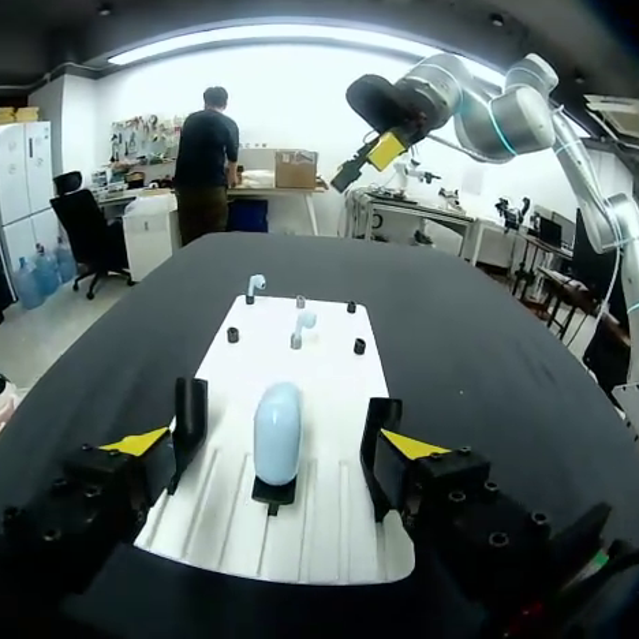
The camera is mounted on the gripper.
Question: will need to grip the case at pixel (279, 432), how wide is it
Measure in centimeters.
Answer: 2.2 cm

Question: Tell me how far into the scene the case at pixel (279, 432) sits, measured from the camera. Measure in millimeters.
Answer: 124 mm

